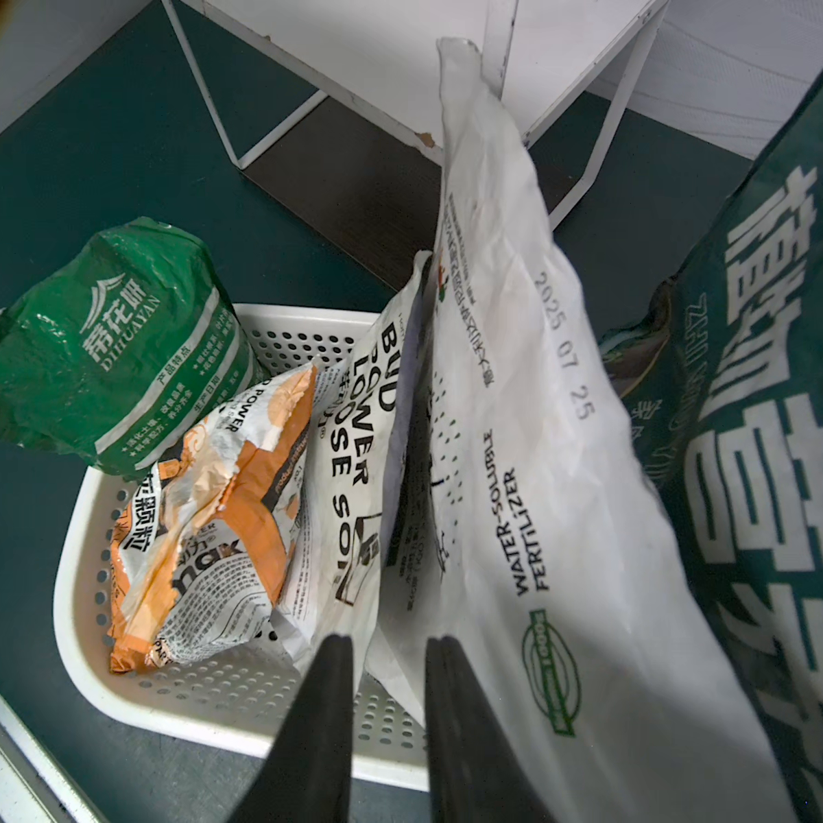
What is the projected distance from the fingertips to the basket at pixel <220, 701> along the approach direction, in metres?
I'd say 0.101 m.
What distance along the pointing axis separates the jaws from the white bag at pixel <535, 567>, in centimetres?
Around 2.0 cm to go.
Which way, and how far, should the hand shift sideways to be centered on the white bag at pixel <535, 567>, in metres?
Looks like 0.038 m right.
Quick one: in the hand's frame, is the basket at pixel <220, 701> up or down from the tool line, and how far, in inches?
You'd move 6.6 in down.
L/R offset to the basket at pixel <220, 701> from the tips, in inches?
My estimate is 3.5 in left.
